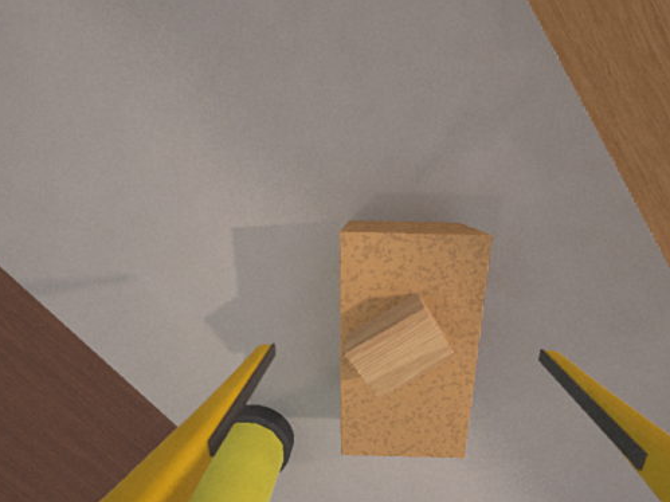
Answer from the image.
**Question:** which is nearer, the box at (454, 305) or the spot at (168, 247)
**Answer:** the box at (454, 305)

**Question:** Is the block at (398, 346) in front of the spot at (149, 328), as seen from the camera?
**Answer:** yes

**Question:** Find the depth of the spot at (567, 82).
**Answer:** 23.6 centimeters

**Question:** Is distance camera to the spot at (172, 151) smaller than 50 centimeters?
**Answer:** yes

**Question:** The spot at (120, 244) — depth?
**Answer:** 32.0 centimeters

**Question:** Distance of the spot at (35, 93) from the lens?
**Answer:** 30.1 centimeters

